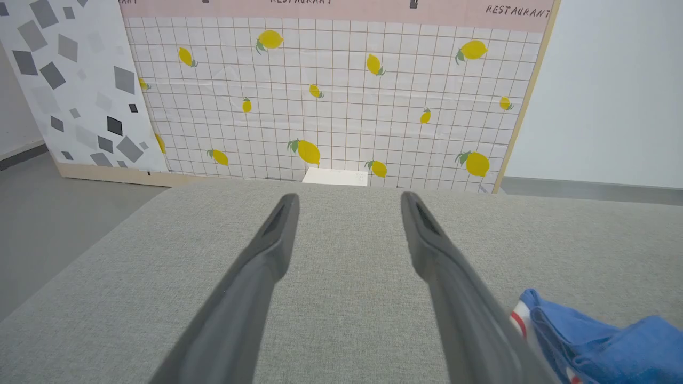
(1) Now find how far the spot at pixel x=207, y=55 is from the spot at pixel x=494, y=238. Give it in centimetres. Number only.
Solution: 90.7
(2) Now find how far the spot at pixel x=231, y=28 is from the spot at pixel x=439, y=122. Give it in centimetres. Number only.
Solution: 70.0
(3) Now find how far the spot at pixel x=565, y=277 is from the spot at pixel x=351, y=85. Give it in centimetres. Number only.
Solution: 71.0
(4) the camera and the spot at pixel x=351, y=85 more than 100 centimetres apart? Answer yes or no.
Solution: no
